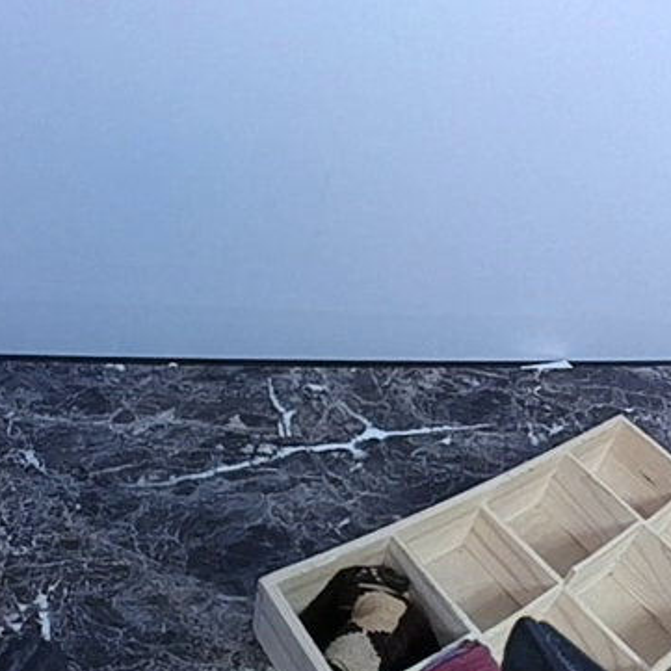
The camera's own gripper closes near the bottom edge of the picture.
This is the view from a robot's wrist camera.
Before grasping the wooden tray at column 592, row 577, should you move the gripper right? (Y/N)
Y

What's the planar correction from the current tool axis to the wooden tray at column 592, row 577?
195 millimeters to the right, 193 millimeters down

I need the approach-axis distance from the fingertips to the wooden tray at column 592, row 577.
188 millimeters

